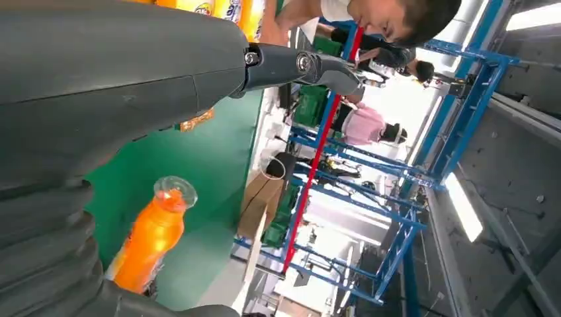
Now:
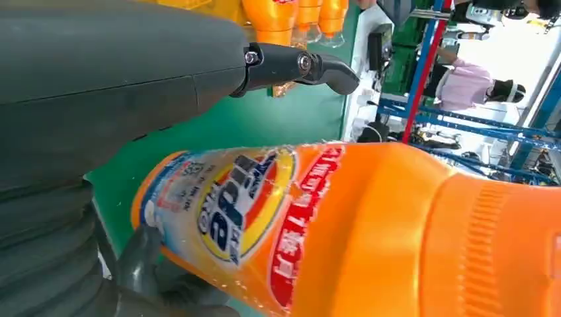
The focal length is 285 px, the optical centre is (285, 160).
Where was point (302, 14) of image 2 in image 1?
hidden
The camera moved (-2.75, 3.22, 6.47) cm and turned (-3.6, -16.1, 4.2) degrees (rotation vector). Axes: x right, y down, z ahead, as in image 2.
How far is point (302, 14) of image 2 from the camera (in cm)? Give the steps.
In image 1: hidden, so can't triangulate
Depth ≈ 44.3 cm
